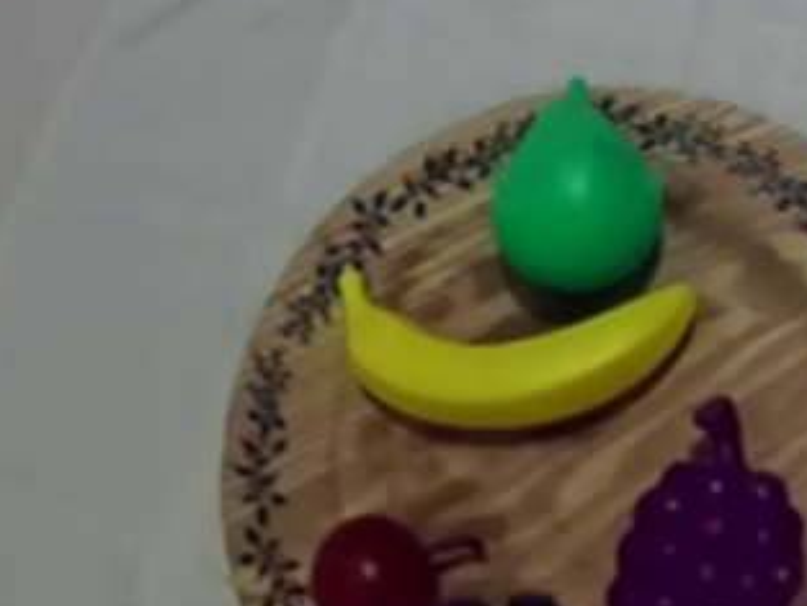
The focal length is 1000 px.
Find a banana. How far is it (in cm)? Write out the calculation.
Pixel: (514, 385)
Edges: (348, 346), (660, 360)
Size in pixels = √((660 - 348)² + (360 - 346)²) = 312 px
Real size ≈ 13.0 cm
Distance from the camera = focal length · real size / size in pixels = 1000 · 13.0 / 312 = 41.7 cm
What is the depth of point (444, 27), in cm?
49.0
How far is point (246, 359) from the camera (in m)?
0.46
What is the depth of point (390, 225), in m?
0.46
